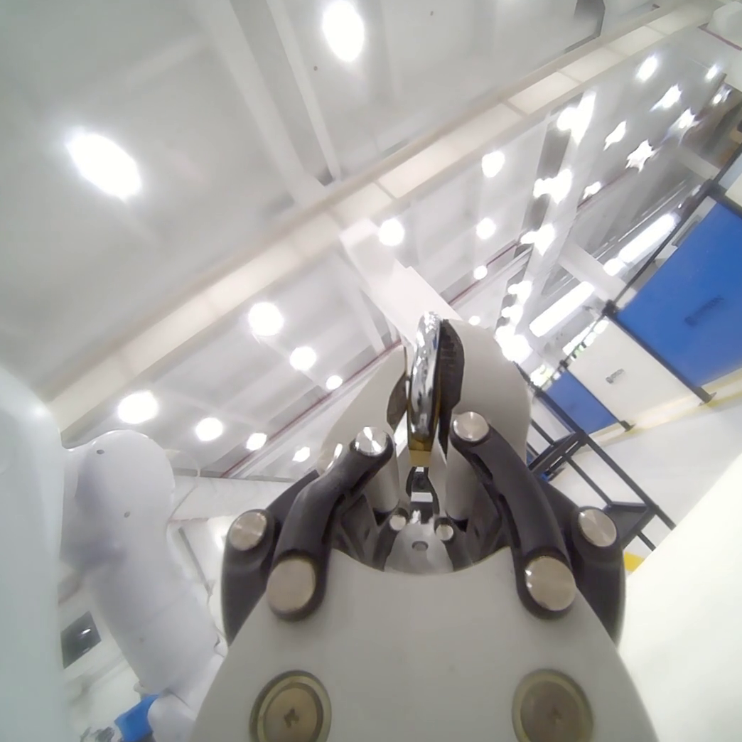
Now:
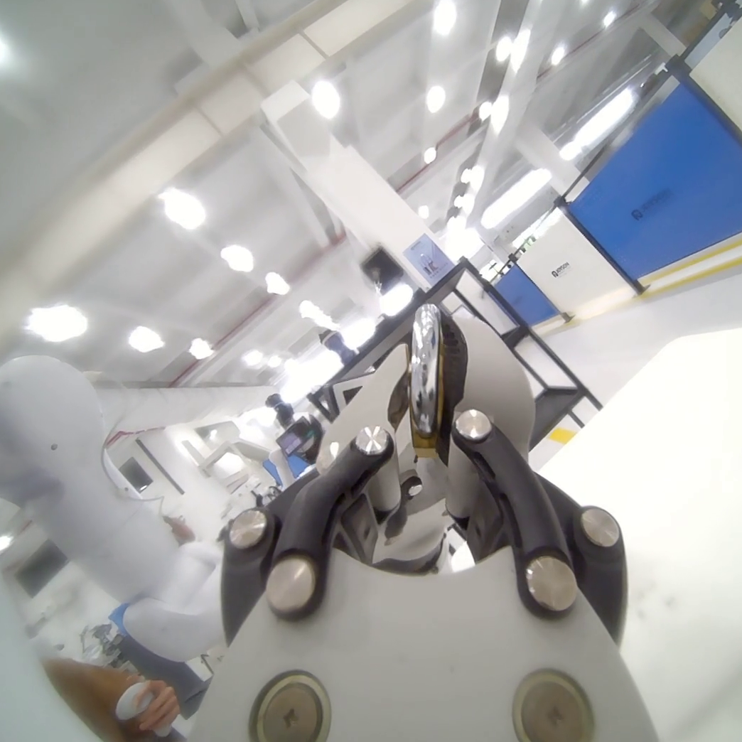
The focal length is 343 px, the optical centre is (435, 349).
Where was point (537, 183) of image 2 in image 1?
[583, 294]
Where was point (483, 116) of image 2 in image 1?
[526, 241]
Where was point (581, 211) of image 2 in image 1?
[631, 319]
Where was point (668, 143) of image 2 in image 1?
[712, 255]
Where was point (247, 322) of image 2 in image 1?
[302, 418]
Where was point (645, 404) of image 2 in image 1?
[724, 524]
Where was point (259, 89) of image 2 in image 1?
[339, 224]
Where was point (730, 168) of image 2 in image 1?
out of view
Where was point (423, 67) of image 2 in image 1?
[475, 203]
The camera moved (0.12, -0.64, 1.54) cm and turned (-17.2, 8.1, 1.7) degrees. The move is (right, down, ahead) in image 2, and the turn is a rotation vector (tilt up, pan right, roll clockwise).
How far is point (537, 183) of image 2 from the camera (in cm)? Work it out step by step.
In image 1: (583, 294)
Lens distortion: small
Corrected for the turn = (583, 294) rotated by (17.2, -8.1, -1.7) degrees = (536, 181)
Parallax in y = 181 - 183 = -2 px, too small to triangulate
Depth ~ 518.8 cm
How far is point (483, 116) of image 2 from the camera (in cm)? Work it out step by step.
In image 1: (526, 241)
Lens distortion: small
Corrected for the turn = (526, 241) rotated by (17.2, -8.1, -1.7) degrees = (480, 115)
Parallax in x = 480 - 483 = -3 px, too small to triangulate
Depth ~ 442.8 cm
